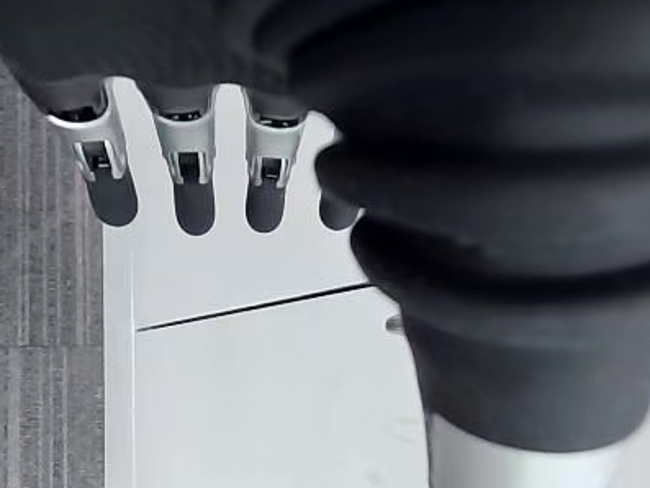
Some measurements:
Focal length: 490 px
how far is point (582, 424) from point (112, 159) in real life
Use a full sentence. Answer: A string stretched from point (112, 159) to point (582, 424) would measure 0.139 meters.
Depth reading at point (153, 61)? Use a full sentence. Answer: Point (153, 61) has a depth from the camera of 0.071 meters.
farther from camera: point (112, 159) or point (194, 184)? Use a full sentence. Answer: Of point (112, 159) and point (194, 184), the camera is farther from point (194, 184).
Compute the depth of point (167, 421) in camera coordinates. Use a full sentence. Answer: The z-distance from the camera to point (167, 421) is 0.497 meters.
